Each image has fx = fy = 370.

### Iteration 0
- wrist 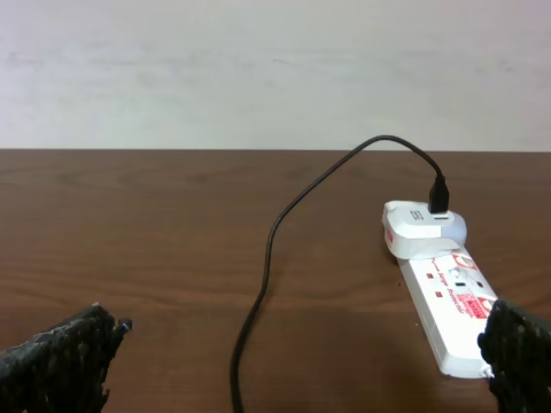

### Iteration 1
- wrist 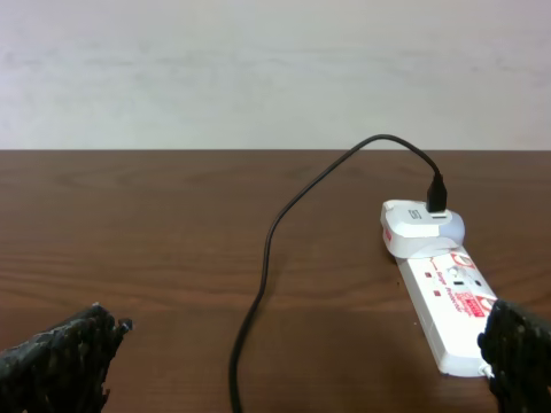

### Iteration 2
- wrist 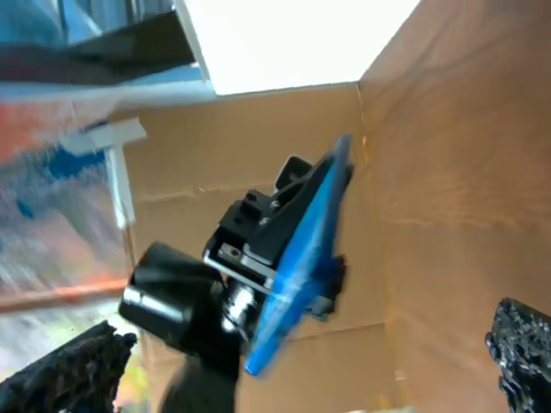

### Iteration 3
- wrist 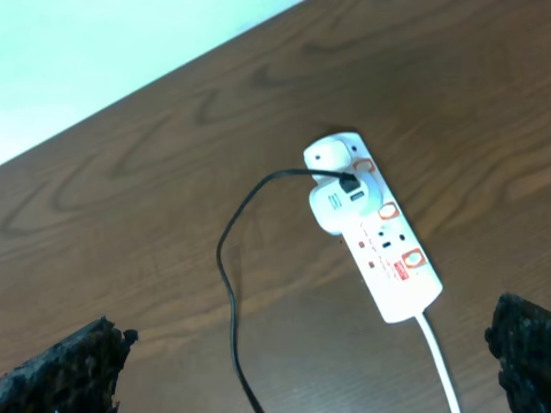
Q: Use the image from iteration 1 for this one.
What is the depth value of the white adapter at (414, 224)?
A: ~33 cm.
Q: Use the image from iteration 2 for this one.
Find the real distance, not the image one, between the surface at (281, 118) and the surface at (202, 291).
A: ~64 cm.
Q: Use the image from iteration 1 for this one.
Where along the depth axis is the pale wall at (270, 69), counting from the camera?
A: ~56 cm.
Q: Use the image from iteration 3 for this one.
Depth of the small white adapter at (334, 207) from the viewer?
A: ~36 cm.
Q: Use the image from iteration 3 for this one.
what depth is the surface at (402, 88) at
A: ~44 cm.
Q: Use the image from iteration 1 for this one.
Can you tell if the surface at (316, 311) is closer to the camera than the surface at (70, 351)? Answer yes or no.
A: No.
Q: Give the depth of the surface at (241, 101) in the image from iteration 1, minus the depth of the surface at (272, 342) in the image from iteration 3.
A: 18 cm.
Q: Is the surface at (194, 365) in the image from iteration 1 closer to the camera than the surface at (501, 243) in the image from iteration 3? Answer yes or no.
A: Yes.
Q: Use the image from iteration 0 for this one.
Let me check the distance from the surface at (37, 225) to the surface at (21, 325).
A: ~17 cm.
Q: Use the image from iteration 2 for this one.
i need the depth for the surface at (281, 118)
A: ~88 cm.
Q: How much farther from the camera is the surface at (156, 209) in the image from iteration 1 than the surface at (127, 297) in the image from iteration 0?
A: 13 cm.
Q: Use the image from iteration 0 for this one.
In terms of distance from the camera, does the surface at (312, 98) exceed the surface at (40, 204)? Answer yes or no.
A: Yes.
